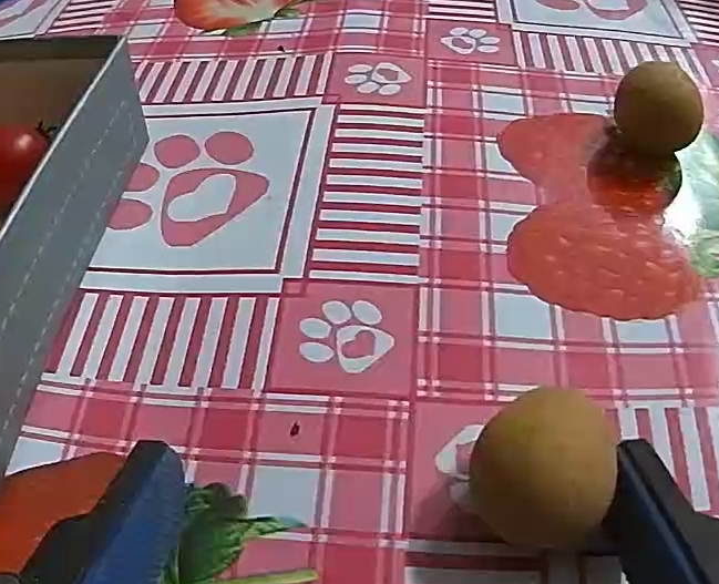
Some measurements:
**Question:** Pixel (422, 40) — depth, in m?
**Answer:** 0.216 meters.

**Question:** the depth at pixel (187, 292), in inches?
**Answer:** 6.0 inches.

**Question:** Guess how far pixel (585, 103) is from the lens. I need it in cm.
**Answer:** 19.3 centimeters.

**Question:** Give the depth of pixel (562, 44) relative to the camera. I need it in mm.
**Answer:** 214 millimeters.

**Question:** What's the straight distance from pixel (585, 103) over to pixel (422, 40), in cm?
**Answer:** 5.9 centimeters.

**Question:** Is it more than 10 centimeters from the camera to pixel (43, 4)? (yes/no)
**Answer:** Yes.

